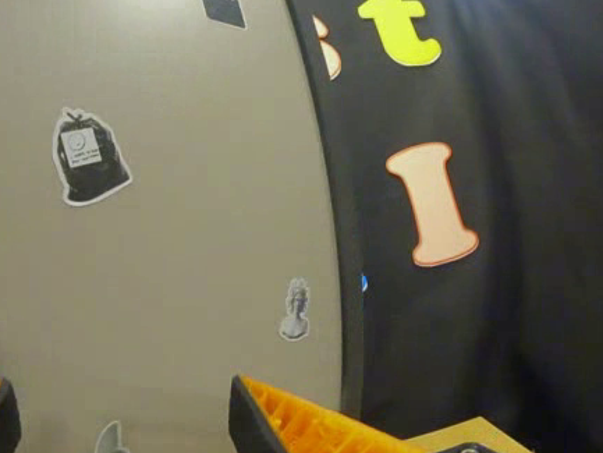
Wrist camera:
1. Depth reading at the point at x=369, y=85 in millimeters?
1005 mm
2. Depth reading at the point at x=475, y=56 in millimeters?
1059 mm
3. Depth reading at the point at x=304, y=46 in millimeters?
355 mm
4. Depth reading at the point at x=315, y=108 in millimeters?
361 mm
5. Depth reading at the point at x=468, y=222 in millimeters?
980 mm
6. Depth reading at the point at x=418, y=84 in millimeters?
1025 mm
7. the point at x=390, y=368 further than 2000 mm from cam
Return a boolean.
false
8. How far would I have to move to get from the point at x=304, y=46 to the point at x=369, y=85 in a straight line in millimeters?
698 mm
